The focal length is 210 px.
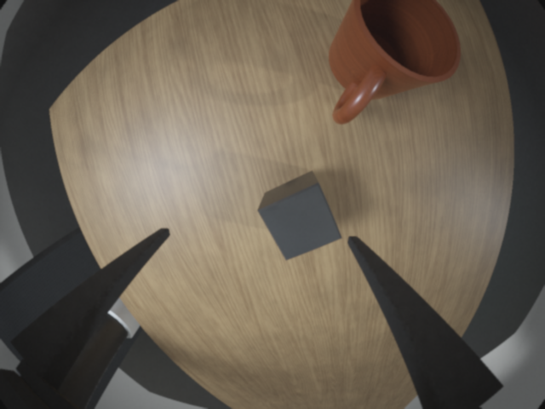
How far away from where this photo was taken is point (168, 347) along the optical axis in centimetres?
31.0

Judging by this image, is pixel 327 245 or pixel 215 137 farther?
pixel 327 245

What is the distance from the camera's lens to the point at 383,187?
0.173 meters

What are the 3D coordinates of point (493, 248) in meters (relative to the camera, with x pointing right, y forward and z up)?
(0.335, 0.181, -0.066)

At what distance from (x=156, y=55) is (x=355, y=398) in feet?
2.567

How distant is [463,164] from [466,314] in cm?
30.7

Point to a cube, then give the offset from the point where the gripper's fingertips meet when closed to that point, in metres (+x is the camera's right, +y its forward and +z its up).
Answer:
(299, 216), offset (0.028, 0.025, 0.010)

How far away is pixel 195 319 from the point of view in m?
0.260

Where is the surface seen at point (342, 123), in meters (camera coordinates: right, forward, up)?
(0.042, 0.112, 0.048)

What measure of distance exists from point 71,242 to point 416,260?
1426mm

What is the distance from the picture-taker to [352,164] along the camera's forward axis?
0.556ft

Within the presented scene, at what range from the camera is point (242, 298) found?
233mm

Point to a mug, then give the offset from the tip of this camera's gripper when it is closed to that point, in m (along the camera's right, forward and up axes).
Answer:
[398,43], offset (0.114, -0.002, 0.151)

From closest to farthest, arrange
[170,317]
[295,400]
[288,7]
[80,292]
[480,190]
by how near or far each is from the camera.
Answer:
1. [80,292]
2. [288,7]
3. [480,190]
4. [170,317]
5. [295,400]

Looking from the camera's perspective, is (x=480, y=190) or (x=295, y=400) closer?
(x=480, y=190)

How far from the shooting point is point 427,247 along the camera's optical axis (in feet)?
0.622

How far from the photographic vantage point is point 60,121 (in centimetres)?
17.3

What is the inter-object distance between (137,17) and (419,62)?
61.30 inches

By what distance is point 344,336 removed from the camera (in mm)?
247
